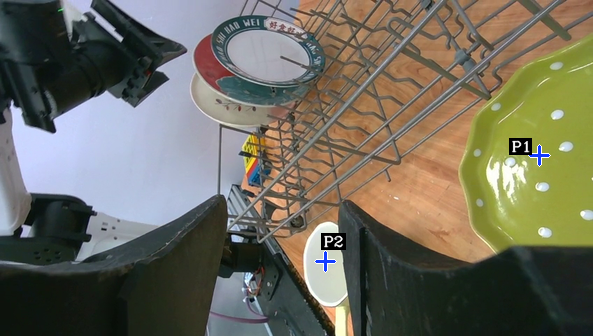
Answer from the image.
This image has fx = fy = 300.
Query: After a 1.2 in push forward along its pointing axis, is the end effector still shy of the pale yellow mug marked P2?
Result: Yes.
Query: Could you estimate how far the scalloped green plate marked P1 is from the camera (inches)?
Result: 9.3
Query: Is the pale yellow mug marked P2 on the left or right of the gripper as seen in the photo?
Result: right
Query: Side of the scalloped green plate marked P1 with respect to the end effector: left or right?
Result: right
